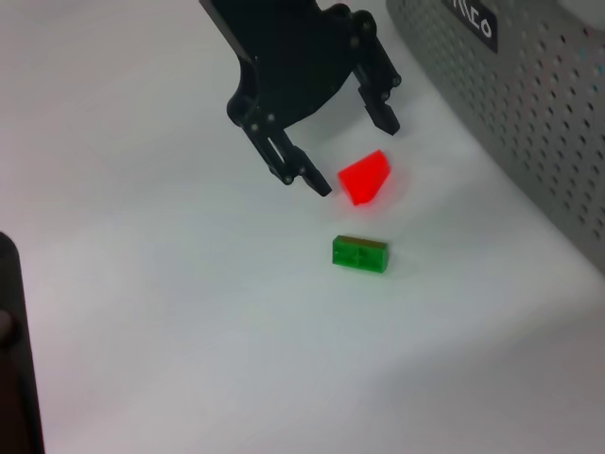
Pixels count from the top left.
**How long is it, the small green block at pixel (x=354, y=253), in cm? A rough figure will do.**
3

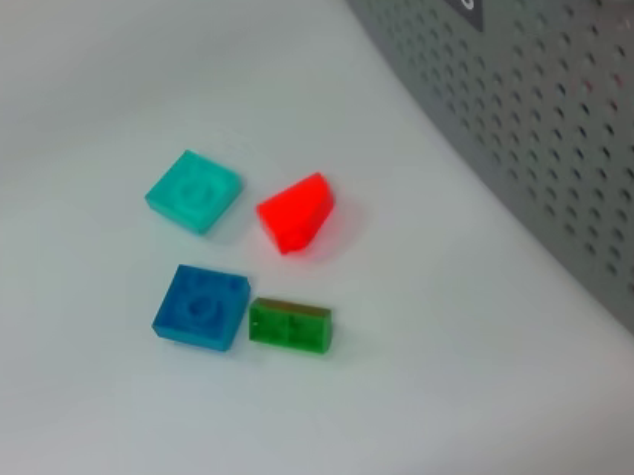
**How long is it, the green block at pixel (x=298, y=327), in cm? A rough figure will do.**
3

